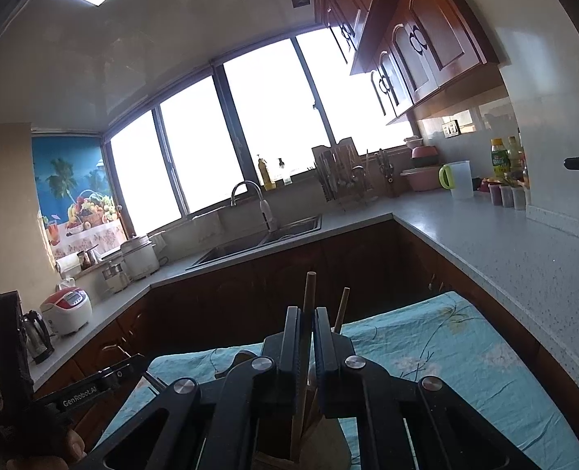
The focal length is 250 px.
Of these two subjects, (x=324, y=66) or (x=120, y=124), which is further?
(x=120, y=124)

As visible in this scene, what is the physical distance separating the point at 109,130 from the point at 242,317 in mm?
2241

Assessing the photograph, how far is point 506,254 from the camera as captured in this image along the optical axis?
0.39 metres

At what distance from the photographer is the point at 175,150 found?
1.92 meters

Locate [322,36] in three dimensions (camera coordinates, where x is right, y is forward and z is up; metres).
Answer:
(0.229, 1.538, 1.596)

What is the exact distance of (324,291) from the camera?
3.982 ft

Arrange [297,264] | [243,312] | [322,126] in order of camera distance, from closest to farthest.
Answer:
[297,264] < [243,312] < [322,126]

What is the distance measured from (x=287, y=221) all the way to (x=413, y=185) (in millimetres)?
845

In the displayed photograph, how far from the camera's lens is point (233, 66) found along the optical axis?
1692mm

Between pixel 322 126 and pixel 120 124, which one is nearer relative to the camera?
pixel 322 126

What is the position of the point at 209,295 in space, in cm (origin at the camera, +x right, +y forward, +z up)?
(-44.3, 130.5, -32.8)

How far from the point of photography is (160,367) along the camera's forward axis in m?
0.52

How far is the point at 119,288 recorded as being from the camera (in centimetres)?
147.0

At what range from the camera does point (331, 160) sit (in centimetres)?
140.4

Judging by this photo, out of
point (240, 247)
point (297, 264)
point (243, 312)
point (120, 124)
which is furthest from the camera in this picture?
point (120, 124)

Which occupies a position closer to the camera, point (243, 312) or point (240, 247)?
point (243, 312)

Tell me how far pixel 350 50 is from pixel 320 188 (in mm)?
936

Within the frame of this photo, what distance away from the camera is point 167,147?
6.256ft

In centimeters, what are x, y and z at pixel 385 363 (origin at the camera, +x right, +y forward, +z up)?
(15.4, 34.6, -20.6)

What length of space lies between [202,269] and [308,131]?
3.956 feet

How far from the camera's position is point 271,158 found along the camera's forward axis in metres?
1.74

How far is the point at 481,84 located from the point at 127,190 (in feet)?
8.79

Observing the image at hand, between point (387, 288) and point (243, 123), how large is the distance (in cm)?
154.0
